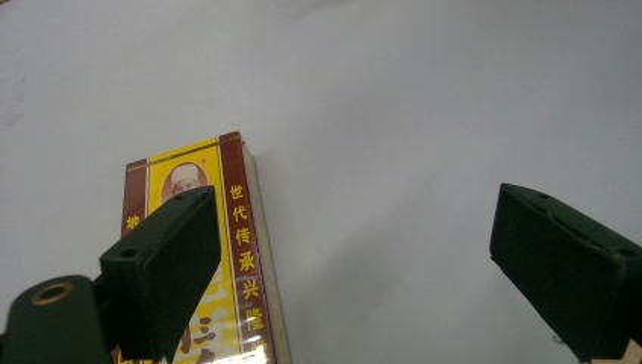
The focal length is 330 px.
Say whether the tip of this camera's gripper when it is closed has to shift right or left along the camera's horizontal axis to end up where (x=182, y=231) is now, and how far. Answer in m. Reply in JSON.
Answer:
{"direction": "left", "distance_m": 0.041}

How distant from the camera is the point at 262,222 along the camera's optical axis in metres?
0.156

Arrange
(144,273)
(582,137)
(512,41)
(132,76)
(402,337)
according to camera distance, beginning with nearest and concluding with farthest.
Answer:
1. (144,273)
2. (402,337)
3. (582,137)
4. (512,41)
5. (132,76)

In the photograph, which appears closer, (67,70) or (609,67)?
(609,67)

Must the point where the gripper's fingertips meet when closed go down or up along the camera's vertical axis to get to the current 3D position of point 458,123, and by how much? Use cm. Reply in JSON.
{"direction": "up", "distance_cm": 3.9}

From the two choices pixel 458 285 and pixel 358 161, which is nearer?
pixel 458 285

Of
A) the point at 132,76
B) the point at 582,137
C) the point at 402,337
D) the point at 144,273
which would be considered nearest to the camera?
the point at 144,273

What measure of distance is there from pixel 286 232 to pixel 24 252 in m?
0.141

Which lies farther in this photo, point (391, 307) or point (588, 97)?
point (588, 97)

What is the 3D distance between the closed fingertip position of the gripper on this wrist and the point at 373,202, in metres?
0.048

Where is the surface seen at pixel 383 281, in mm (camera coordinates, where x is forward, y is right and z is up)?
(140, 27, -42)

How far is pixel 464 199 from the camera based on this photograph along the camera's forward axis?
6.05 inches

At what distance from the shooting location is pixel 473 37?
207mm

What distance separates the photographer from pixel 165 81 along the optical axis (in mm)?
227

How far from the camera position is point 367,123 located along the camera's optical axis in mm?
184

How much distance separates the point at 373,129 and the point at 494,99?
6.9cm

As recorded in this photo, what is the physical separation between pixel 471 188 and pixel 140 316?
0.144 metres

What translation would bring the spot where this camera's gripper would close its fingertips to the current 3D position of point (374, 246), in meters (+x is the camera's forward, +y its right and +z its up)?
(0.035, 0.014, -0.022)

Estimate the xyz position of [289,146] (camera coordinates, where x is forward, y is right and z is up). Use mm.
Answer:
(183, -18, 20)

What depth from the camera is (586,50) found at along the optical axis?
0.189m

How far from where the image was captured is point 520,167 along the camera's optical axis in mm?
158

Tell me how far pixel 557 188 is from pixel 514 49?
96 mm

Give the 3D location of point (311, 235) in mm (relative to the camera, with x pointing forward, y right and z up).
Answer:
(155, -5, -25)

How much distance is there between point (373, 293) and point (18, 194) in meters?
0.212

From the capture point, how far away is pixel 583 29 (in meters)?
0.197

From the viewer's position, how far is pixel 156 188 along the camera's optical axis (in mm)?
152

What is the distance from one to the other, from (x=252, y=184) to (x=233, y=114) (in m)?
0.066
